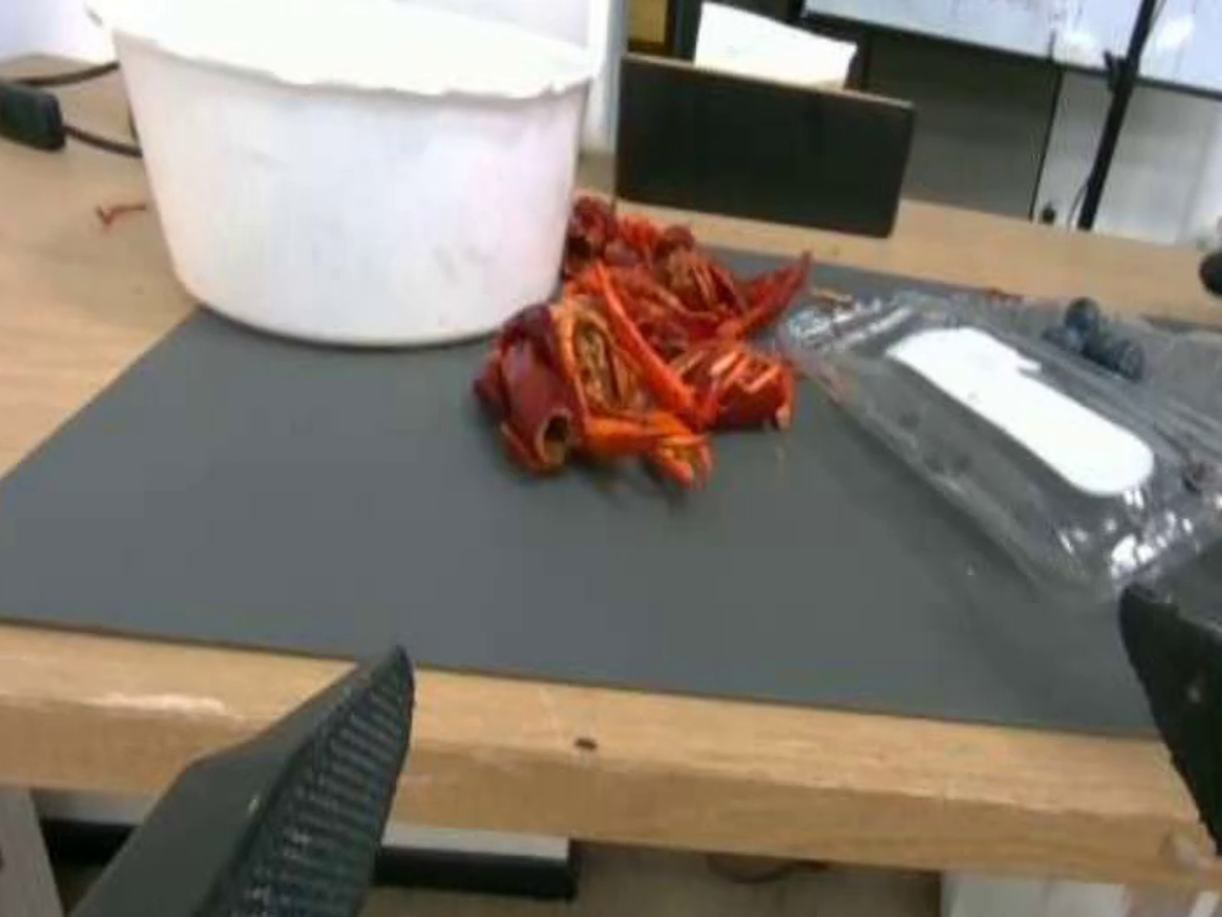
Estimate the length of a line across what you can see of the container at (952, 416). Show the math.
Real size ≈ 20.7 cm
Endpoints: (782, 328), (1207, 547)
Apparent size = √((1207 - 782)² + (547 - 328)²) = 478 px
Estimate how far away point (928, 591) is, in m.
0.301
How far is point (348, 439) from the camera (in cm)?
31.9
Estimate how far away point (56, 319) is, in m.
0.362
